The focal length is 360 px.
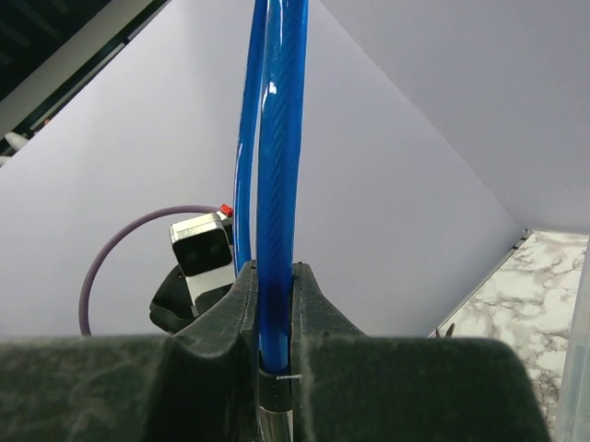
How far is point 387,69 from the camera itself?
2.681 feet

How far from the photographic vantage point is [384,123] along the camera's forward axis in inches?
32.57

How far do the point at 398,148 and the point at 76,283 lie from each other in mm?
770

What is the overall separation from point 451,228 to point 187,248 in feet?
2.442

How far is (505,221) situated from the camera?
887mm

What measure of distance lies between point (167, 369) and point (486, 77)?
2.354 ft

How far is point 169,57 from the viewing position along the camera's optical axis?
29.66 inches

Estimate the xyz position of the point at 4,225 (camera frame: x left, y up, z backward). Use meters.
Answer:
(0.606, -0.003, -0.736)

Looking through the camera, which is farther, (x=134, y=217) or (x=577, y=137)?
(x=134, y=217)

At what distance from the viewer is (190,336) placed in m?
0.076

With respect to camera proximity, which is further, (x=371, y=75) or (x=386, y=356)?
(x=371, y=75)

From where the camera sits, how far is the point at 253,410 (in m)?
0.084

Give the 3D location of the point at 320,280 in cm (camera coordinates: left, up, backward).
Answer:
(-5.2, -13.1, -83.5)

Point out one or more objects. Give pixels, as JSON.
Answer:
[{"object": "blue cable", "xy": [281, 184]}]

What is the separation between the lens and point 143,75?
0.750 meters

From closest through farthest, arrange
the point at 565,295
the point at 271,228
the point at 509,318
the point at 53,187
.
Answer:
the point at 271,228
the point at 565,295
the point at 509,318
the point at 53,187

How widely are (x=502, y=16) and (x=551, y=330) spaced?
507 millimetres

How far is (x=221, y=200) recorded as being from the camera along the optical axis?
31.08 inches
